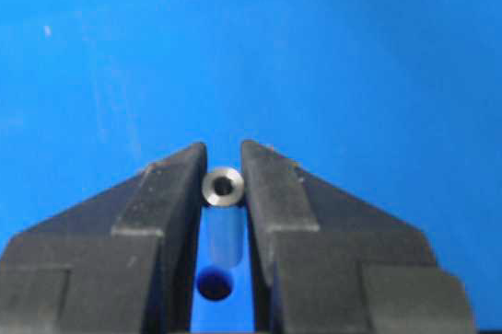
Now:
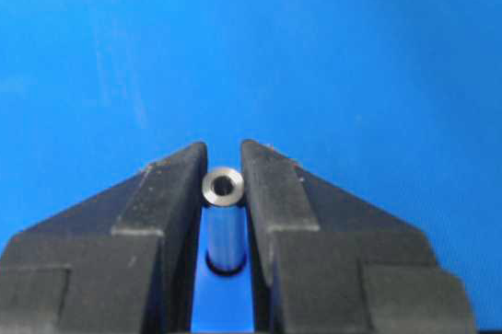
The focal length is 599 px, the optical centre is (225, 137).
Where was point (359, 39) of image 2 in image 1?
[342, 75]
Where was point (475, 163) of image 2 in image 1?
[450, 193]
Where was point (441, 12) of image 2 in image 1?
[419, 49]
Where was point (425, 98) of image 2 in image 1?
[403, 132]
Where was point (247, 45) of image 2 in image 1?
[236, 82]
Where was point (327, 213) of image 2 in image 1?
on the gripper
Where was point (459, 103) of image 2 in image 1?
[435, 136]
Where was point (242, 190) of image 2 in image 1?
moved
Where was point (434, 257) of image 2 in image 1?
on the gripper
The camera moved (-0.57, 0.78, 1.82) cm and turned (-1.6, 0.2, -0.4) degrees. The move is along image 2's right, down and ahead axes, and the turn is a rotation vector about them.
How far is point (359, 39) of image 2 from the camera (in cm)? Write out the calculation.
Same point in image 1: (342, 75)
Lens distortion: small
Without the rotation = (342, 75) rotated by (1.6, -0.2, 0.4) degrees = (341, 59)
Shift in y = 59 - 39 = 20 px
Pixels from centre = 59 - 137 = -78 px
Depth = (focal length × move down - pixels from centre × move ahead) / shift = (599 × 0.78 - (-78) × 1.82) / 20 = (467.22 - (-141.96)) / 20 = 609.18 / 20 = 30.5 cm
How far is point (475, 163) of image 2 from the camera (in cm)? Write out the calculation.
Same point in image 1: (450, 193)
Lens distortion: small
Without the rotation = (450, 193) rotated by (1.6, -0.2, 0.4) degrees = (447, 178)
Shift in x = 447 - 475 = -28 px
Pixels from centre = 447 - 225 = 222 px
Depth = (focal length × move right - pixels from centre × move ahead) / shift = (599 × (-0.57) - 222 × 1.82) / (-28) = (-341.43 - 404.04) / (-28) = -745.47 / (-28) = 26.6 cm
